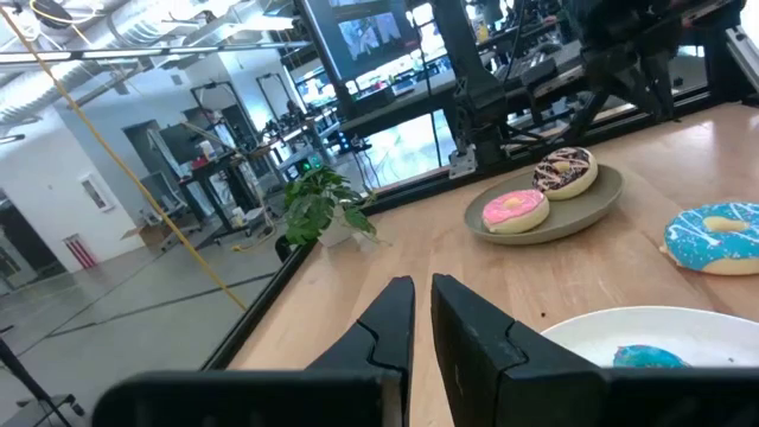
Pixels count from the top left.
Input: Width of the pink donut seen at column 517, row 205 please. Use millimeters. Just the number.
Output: 76
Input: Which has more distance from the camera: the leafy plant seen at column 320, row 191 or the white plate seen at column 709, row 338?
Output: leafy plant
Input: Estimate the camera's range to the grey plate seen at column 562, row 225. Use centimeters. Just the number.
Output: 41.4
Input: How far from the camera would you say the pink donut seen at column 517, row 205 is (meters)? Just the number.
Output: 0.469
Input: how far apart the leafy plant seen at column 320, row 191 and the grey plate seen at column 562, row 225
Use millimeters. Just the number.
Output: 399
